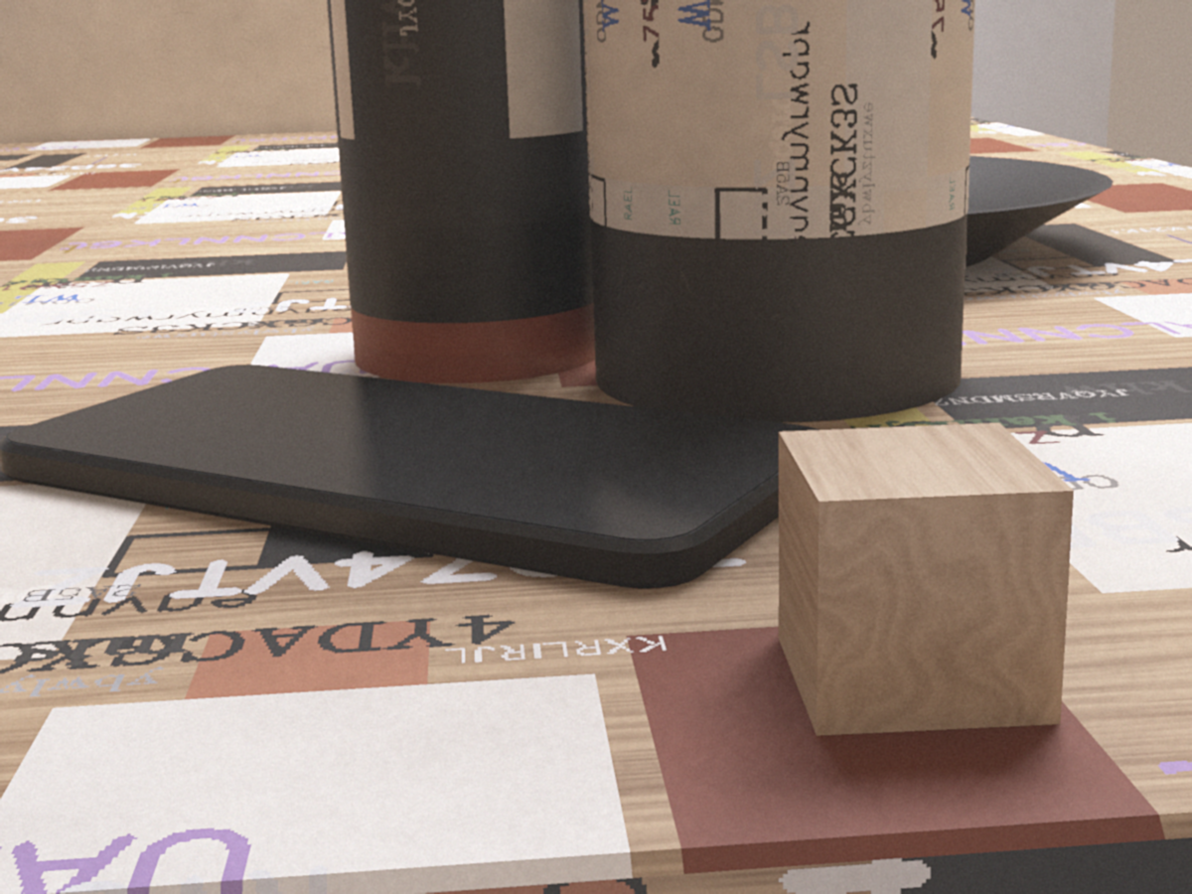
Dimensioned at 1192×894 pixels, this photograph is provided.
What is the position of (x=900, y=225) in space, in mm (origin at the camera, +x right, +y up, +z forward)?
(65, 47, 331)

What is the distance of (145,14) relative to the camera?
3.620 feet

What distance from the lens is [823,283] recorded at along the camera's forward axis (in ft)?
1.079

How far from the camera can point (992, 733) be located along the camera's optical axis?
0.195 metres

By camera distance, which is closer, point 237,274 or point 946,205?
point 946,205

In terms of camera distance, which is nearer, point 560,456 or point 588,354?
point 560,456

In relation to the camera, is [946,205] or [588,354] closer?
[946,205]

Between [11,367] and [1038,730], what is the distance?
0.309 metres

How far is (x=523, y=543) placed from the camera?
252mm

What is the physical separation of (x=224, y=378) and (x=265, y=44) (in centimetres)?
82.0

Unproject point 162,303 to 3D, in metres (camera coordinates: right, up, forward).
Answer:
(-0.138, 0.046, 0.496)

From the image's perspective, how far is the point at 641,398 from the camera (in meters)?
0.352

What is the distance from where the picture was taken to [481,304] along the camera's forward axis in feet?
1.230

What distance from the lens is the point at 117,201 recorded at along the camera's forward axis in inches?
30.09

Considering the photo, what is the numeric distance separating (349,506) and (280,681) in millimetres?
57

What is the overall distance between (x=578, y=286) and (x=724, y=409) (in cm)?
6.7

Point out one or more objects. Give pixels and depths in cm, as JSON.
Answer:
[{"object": "phone", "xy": [427, 469], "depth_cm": 28.3}]

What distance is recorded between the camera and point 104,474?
297 mm
